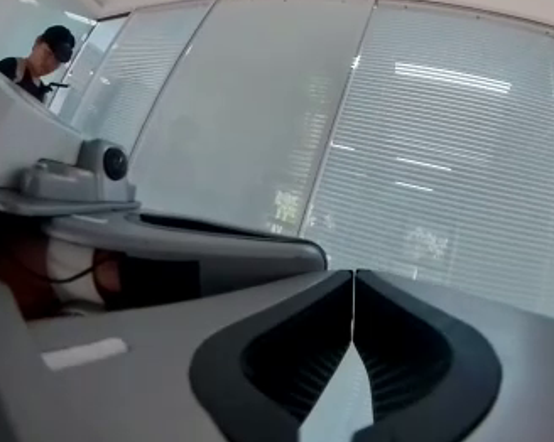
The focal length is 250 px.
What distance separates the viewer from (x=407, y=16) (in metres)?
0.553

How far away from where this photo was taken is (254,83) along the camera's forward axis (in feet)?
2.458

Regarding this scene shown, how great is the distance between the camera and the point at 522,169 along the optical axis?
0.506 meters

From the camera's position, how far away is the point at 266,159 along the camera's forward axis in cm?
74.5

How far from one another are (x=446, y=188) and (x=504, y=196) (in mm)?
187

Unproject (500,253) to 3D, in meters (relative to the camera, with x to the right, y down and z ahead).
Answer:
(0.599, 0.135, 0.552)

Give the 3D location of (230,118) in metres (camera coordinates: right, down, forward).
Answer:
(-0.159, -0.314, 0.786)

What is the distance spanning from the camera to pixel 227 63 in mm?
787

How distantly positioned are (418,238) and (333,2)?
2.651 feet

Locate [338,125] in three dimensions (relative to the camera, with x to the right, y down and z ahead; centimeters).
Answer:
(16.3, -25.9, 65.2)

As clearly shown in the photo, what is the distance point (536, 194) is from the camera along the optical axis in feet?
1.642

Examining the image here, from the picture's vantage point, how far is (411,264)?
24.26 inches

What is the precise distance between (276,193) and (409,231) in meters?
0.382

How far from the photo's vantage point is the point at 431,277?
0.610 meters

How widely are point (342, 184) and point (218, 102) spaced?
49.6 cm

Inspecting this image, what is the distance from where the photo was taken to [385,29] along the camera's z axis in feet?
1.912

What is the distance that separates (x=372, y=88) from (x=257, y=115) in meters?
0.360

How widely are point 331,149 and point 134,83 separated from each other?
92.7 cm
